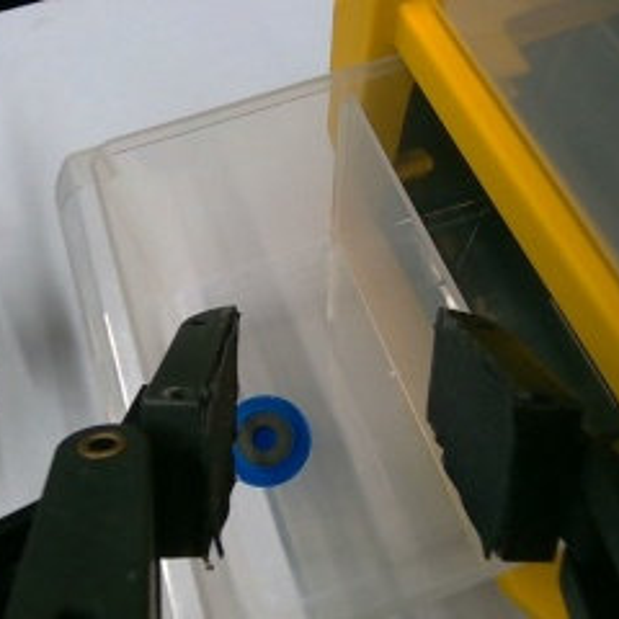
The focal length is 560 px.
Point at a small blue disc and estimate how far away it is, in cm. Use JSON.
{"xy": [269, 439], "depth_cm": 18.1}
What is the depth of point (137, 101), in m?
0.280
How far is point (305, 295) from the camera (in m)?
0.236
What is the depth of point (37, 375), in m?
0.224
